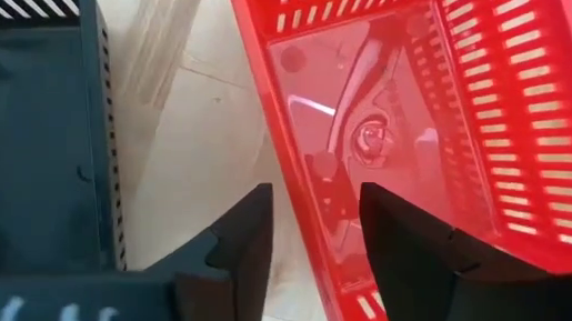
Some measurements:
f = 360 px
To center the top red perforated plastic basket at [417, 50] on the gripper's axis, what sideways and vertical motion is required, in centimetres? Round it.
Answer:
right 6 centimetres / up 3 centimetres
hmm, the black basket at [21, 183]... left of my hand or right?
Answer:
left
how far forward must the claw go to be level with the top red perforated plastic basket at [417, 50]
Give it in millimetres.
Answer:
86 millimetres
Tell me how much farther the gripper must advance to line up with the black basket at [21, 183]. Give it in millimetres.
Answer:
43 millimetres
